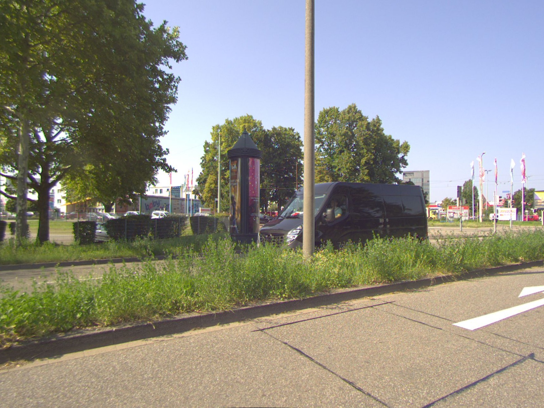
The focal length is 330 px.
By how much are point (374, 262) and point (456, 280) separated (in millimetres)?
2336

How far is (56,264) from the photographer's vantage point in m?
9.90

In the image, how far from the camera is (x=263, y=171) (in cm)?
7470

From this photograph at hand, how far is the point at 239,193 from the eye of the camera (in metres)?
15.5

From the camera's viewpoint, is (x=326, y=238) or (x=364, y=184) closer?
(x=326, y=238)

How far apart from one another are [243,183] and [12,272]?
9.21 metres

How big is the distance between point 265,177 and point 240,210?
5601 centimetres

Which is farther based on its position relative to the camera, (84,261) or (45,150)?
(45,150)

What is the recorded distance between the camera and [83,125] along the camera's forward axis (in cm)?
1351

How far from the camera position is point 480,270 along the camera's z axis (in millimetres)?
8087

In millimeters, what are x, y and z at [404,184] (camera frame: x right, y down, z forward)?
(28355, -3937, 72609)

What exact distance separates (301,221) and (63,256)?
812 cm

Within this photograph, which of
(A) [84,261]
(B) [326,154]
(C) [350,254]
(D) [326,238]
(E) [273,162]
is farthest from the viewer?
(E) [273,162]

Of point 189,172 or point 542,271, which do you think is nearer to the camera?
point 542,271

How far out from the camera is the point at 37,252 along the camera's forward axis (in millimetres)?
10139

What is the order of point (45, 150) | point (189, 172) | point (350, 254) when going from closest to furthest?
point (350, 254), point (45, 150), point (189, 172)

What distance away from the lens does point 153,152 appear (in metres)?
17.7

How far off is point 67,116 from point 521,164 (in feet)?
225

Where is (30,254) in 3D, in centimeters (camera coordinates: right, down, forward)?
(-728, 144, 983)

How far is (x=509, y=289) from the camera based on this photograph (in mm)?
6543

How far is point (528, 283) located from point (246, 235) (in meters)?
10.6

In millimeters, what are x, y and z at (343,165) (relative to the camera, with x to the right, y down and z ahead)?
(12978, -6827, 61727)

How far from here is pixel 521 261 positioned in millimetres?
9421
